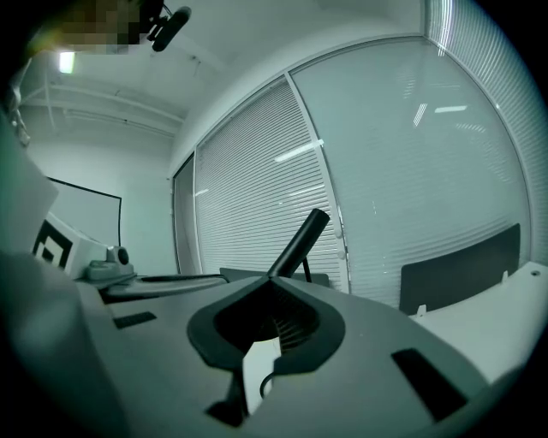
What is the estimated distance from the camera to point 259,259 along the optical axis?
77.3 centimetres

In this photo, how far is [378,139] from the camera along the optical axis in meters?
0.435

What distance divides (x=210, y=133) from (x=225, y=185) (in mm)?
717

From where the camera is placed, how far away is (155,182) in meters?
1.613

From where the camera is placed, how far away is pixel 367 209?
0.475 m

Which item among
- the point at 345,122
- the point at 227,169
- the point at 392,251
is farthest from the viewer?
the point at 227,169

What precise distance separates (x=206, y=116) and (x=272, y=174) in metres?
1.346

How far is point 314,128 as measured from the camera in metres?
0.588

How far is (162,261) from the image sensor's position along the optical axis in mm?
1503

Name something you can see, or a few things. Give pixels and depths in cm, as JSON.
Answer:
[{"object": "tube", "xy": [298, 243], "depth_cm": 24.8}]

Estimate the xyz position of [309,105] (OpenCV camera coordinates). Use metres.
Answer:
(0.207, -0.645, 0.606)

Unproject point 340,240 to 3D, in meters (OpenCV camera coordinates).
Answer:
(0.283, 0.107, 0.512)

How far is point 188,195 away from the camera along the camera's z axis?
1470 millimetres

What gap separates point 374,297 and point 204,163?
165.0 centimetres

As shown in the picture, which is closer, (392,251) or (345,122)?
(392,251)

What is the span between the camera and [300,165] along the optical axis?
0.647m

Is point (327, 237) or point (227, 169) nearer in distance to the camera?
point (327, 237)

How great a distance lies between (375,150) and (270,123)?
0.660 meters
